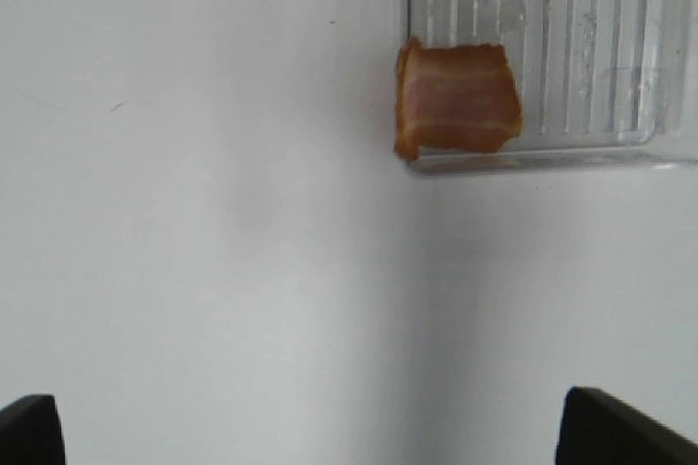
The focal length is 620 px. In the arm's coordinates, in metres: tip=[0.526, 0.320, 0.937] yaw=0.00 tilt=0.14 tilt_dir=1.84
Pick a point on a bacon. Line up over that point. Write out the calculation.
Bacon: at (458, 103)
Spot straight below the gripper: (318, 243)
Offset right in the image ~ 0.065 m
Offset up in the image ~ 0.071 m
Image right, in the arm's axes = (cos(yaw), sin(yaw)) = (cos(0.00), sin(0.00)) = (1.000, 0.000)
Image up, in the arm's axes = (-sin(yaw), cos(yaw)) = (0.000, 1.000)
Move = offset right * image right + offset up * image up = 0.065 * (1.000, 0.000) + 0.071 * (0.000, 1.000) = (0.065, 0.071) m
Goal = tip + move = (0.526, 0.320) + (0.065, 0.071) = (0.591, 0.391) m
Length of the move = sqrt(0.065**2 + 0.071**2) = 0.096 m
Lined up before the move (within 0.02 m)? 0.096 >= 0.02, so no
